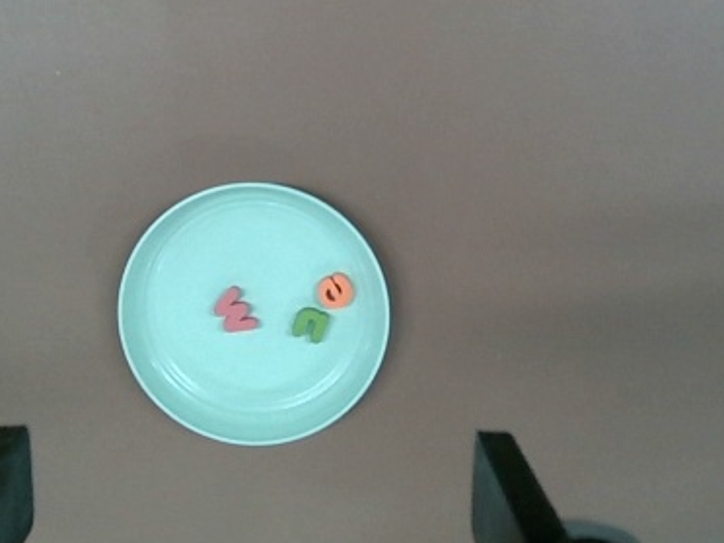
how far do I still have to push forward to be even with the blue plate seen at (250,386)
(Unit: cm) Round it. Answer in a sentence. The remaining forward travel before the fingers are even with the blue plate seen at (250,386) is 40 cm.
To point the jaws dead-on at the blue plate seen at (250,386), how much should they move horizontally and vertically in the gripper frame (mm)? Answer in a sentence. The gripper should go 30 mm to the left and 149 mm down.
